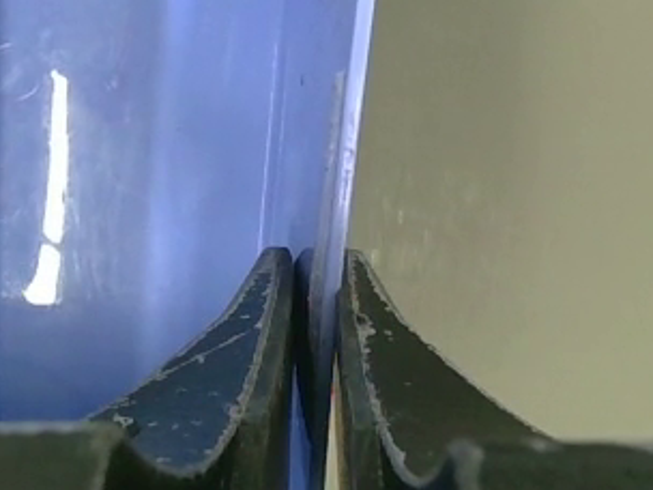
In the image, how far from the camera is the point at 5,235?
17.6cm

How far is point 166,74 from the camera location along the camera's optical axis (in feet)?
0.56

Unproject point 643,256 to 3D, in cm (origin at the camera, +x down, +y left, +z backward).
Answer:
(0.3, -7.8, -20.7)

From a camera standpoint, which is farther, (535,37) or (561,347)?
(561,347)

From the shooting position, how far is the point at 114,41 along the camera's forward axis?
16.8cm

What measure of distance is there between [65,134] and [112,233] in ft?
0.07

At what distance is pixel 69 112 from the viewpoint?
17.1 centimetres

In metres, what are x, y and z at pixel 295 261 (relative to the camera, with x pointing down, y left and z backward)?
(0.002, 0.005, -0.140)

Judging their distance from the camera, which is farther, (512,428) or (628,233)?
(628,233)

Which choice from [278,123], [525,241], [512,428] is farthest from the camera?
[525,241]

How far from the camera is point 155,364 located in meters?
0.19

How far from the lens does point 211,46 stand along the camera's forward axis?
0.17 m

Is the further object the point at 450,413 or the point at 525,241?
the point at 525,241

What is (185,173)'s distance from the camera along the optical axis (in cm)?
17.7

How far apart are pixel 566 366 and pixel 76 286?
119mm

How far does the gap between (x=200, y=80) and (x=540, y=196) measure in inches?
3.29

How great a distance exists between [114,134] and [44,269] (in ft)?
0.11

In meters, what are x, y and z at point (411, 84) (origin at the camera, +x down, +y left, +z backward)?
(-0.036, -0.019, -0.184)

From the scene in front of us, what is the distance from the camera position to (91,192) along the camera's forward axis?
0.577ft

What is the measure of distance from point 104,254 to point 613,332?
125mm

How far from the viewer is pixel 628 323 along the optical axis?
0.21 m

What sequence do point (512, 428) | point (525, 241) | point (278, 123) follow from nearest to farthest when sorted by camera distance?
point (512, 428) < point (278, 123) < point (525, 241)

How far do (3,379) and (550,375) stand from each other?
0.422ft
